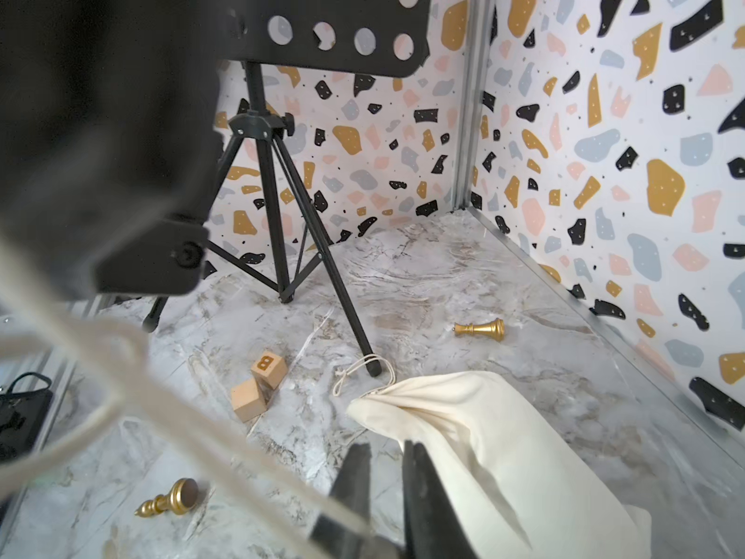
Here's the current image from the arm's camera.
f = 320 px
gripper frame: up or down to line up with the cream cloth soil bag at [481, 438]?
Down

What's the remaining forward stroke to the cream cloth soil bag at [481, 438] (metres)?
Roughly 0.121 metres

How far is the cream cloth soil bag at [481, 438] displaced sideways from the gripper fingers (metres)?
Right by 0.077 metres

